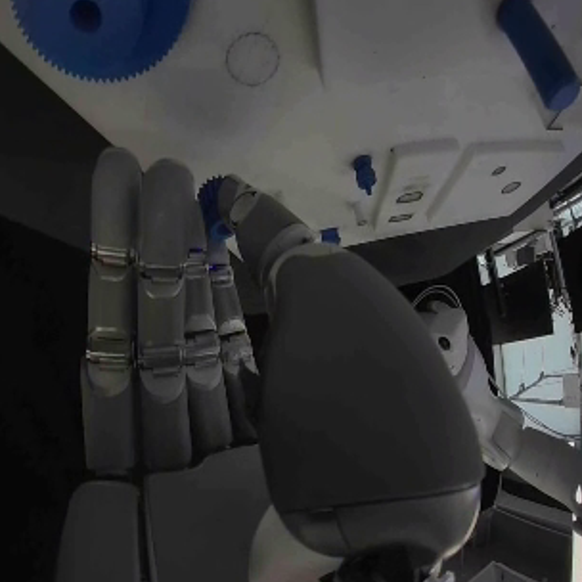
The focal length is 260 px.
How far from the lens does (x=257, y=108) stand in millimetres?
117

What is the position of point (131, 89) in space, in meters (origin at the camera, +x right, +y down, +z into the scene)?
(-0.070, -0.073, 0.087)

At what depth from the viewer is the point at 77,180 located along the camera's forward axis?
130mm

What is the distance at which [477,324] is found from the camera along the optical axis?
132.3 cm

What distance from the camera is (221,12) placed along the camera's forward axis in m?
0.071

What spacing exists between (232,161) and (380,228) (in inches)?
6.98

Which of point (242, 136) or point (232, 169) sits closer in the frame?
point (242, 136)

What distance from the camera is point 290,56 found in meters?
0.094

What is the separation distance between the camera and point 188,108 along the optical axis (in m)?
0.107

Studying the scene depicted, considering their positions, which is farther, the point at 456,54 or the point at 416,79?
the point at 416,79

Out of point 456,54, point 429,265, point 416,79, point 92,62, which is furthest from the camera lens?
point 429,265

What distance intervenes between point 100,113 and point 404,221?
277 mm

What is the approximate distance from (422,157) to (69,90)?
0.207 meters

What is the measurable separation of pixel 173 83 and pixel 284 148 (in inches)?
2.89

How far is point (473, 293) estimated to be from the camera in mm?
1361

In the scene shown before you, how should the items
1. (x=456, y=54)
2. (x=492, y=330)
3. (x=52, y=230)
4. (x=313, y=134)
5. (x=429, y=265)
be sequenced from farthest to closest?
(x=492, y=330) → (x=429, y=265) → (x=52, y=230) → (x=313, y=134) → (x=456, y=54)

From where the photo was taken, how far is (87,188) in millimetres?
140

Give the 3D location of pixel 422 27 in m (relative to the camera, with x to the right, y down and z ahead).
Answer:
(0.051, -0.080, 0.071)

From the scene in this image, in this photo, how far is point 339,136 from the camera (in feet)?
0.478

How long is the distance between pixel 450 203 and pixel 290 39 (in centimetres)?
21.8

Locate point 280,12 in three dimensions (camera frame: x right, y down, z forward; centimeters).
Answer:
(-0.3, -8.4, 7.5)

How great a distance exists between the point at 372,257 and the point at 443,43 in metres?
0.323

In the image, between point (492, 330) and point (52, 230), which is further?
point (492, 330)
